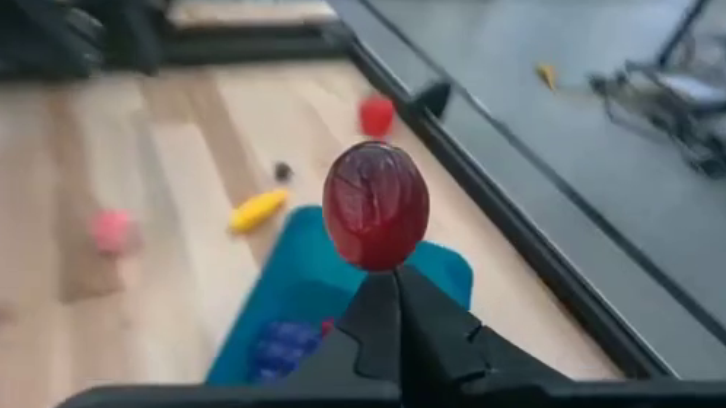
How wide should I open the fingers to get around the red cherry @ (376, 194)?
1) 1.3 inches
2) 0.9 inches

2) 0.9 inches

